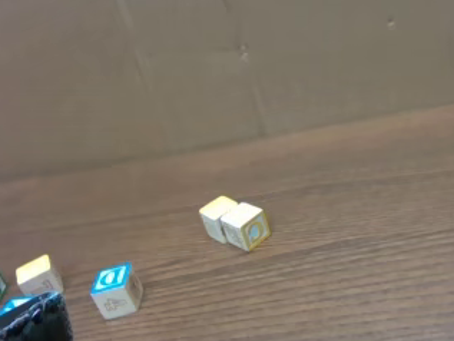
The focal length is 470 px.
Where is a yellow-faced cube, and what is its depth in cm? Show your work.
Position in the image: (245, 224)
Endpoints: (226, 238), (264, 215)
Apparent size = sqrt((264 - 226)**2 + (238 - 215)**2) = 44 px
Actual size ~ 4.2 cm
Distance = focal length * actual size / apparent size = 470 * 4.2 / 44 = 44.9 cm
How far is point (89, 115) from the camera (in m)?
0.686
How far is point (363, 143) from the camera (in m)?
0.555
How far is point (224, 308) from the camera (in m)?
0.366
